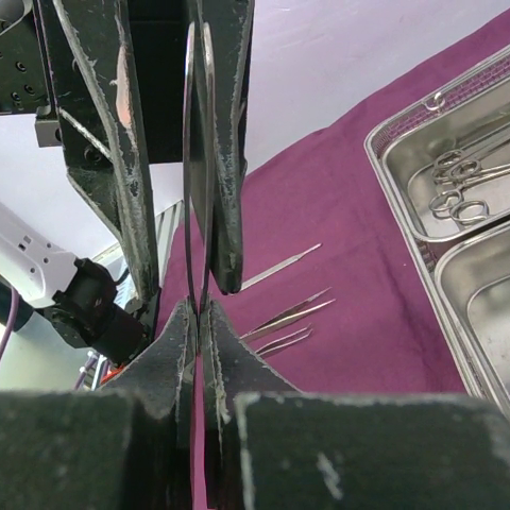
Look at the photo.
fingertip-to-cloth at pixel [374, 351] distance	272 mm
